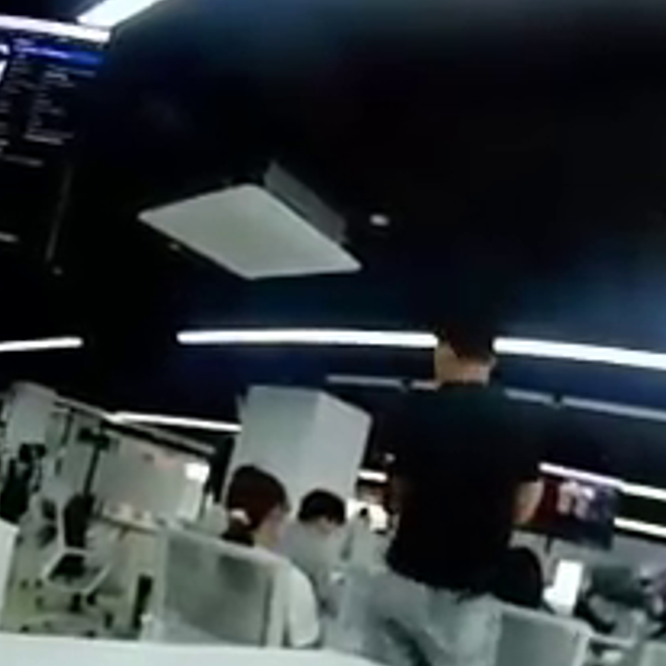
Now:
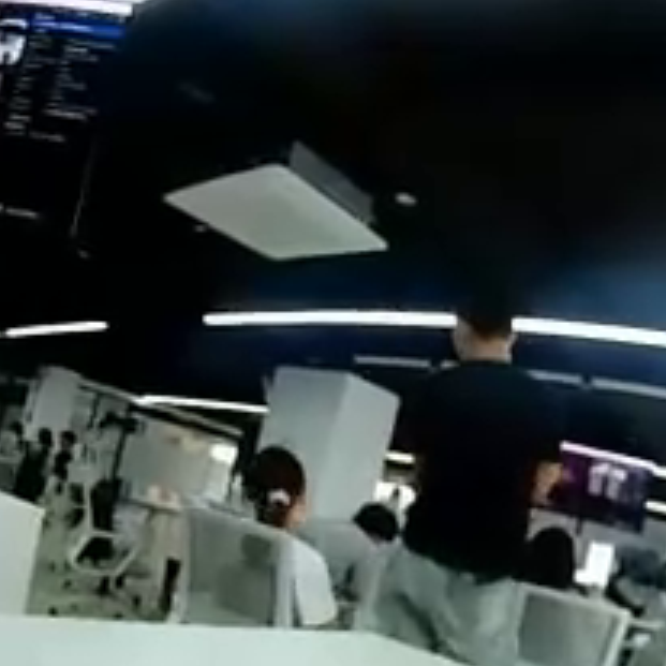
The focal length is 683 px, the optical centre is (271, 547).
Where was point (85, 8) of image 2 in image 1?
[65, 33]
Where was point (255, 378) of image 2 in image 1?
[229, 396]
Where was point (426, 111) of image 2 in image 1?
[400, 132]
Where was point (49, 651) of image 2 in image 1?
out of view
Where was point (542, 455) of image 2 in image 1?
[522, 475]
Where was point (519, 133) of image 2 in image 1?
[492, 155]
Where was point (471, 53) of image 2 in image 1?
[446, 75]
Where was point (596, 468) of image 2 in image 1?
[565, 486]
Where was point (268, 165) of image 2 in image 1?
[243, 185]
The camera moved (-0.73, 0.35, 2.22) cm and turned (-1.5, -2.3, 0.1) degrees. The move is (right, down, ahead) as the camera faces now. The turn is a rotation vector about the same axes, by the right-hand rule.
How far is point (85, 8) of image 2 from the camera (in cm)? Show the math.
Same point in image 1: (65, 33)
Lens distortion: too large to triangulate
Estimated depth ~ 67.4 cm
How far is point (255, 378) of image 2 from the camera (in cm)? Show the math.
Same point in image 1: (229, 396)
Lens distortion: small
With the camera's turn undone = (229, 396) rotated by (1.5, 2.3, -0.1) degrees = (256, 377)
Shift in x = 256 - 255 = 1 px, too small to triangulate
Estimated depth ~ 513.6 cm
